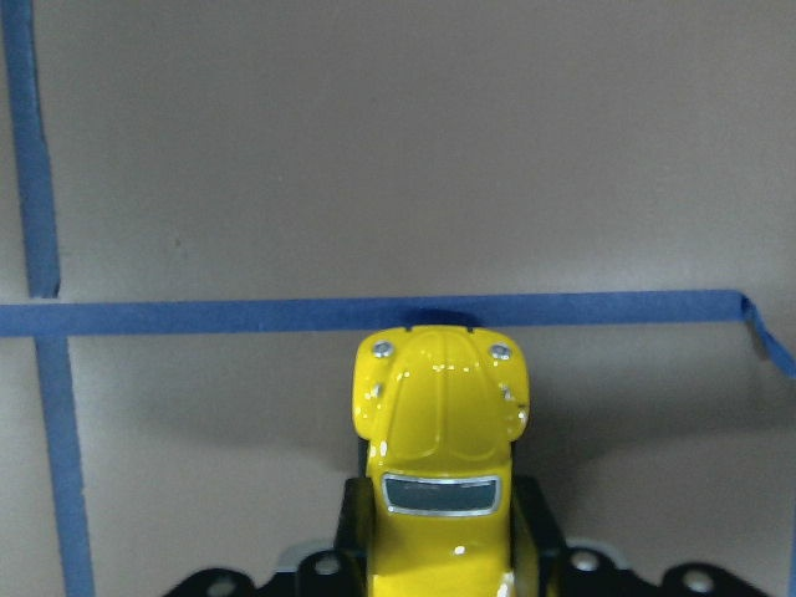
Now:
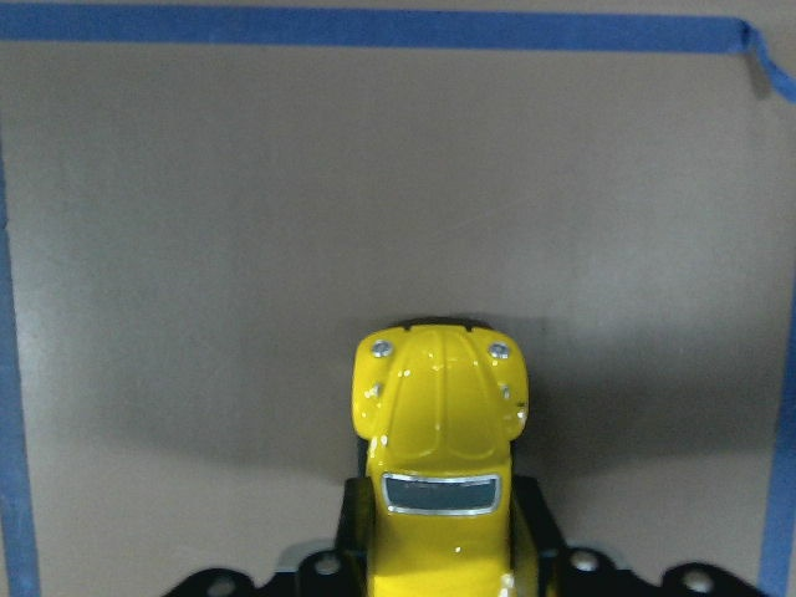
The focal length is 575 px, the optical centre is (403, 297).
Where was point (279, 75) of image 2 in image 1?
[321, 351]
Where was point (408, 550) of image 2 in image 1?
moved
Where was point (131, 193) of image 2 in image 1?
[192, 455]
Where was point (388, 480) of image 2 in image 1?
moved
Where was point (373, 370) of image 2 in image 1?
moved
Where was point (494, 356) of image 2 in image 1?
moved
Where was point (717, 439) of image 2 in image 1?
out of view
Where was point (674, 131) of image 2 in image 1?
[681, 384]
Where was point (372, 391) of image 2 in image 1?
moved
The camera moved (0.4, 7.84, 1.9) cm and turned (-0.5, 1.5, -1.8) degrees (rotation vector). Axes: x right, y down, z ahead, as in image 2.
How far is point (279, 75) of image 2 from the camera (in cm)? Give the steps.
Same point in image 1: (321, 351)
Lens distortion: small
With the camera's turn undone = (321, 351) rotated by (0.5, -1.5, 1.8) degrees = (304, 343)
Parallax in y = 343 - 75 = 268 px
Pixels from centre = 343 - 297 = 46 px
Depth = (focal length × move down - pixels from centre × move ahead) / parallax = (575 × 7.84 - 46 × 1.9) / 268 = (4508 - 87.4) / 268 = 4420.6 / 268 = 16.5 cm
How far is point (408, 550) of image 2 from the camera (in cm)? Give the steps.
Same point in image 1: it moved, so can't triangulate
Depth ≈ 14.1 cm
